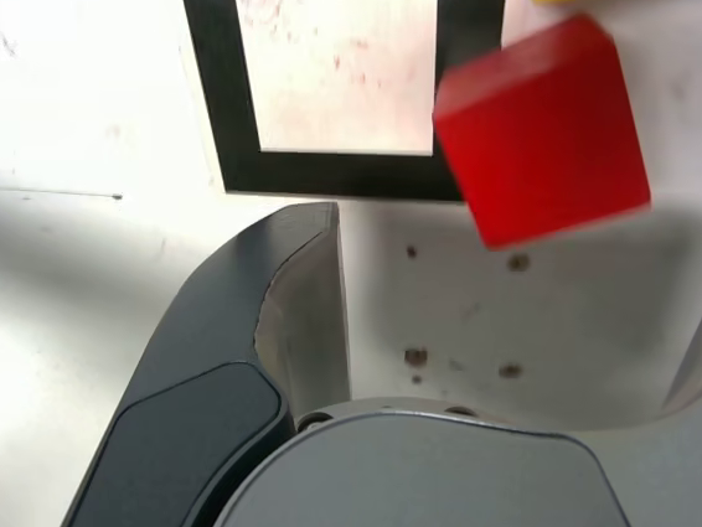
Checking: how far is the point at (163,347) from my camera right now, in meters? about 0.080 m
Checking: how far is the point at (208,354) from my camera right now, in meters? about 0.077 m
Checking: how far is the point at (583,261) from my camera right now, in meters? about 0.172 m
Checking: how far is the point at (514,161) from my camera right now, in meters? about 0.115 m
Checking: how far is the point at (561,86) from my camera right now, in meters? about 0.103 m
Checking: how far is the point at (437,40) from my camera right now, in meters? about 0.141 m
